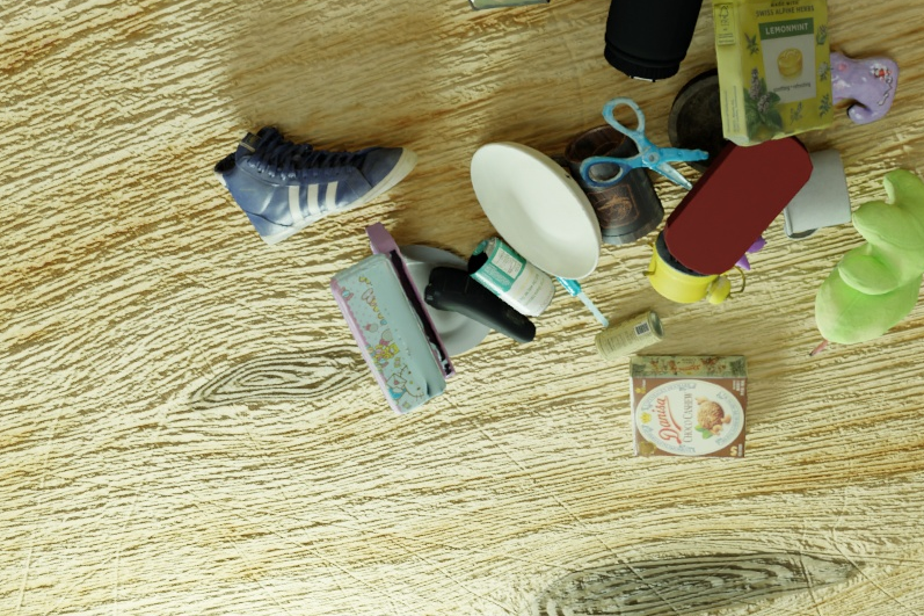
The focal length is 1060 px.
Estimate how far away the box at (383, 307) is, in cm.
125.3
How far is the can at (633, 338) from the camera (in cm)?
129.9
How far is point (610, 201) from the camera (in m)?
1.12
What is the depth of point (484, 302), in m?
1.26
